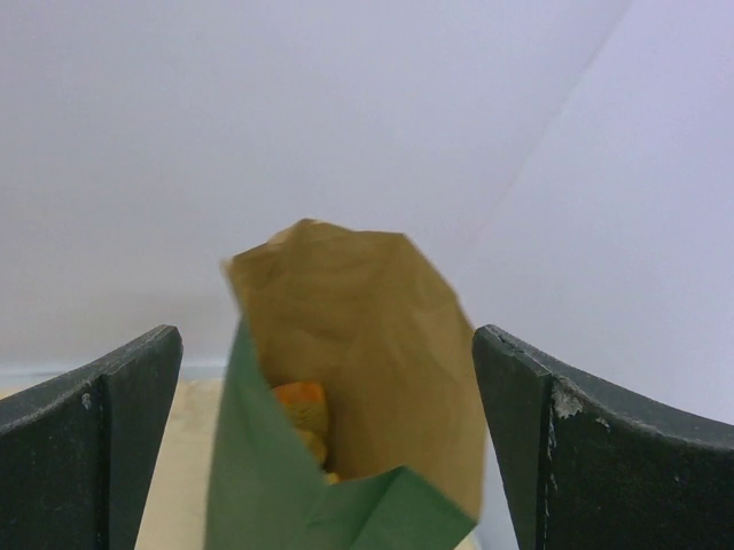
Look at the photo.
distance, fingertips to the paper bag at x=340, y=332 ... 0.31 meters
